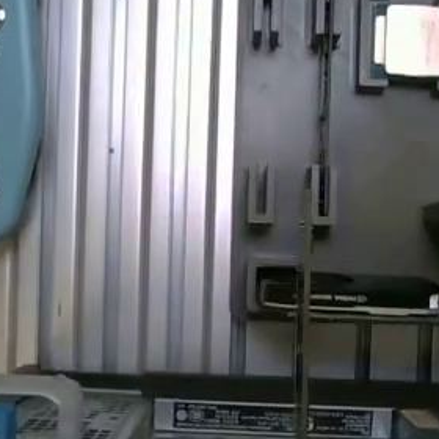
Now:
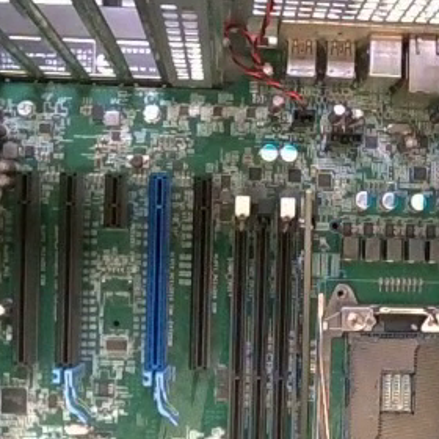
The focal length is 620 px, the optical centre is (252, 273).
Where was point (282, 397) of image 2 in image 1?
out of view
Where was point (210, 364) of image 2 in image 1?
out of view
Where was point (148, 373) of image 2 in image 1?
out of view
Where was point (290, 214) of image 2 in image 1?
out of view
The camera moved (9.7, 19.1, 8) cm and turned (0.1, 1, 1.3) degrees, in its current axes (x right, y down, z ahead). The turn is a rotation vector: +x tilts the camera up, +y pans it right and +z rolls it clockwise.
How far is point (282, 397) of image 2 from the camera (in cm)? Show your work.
In image 1: out of view, so can't triangulate
Estimated depth ≈ 29.4 cm
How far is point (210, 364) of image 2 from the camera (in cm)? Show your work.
In image 1: out of view, so can't triangulate
Estimated depth ≈ 29.5 cm
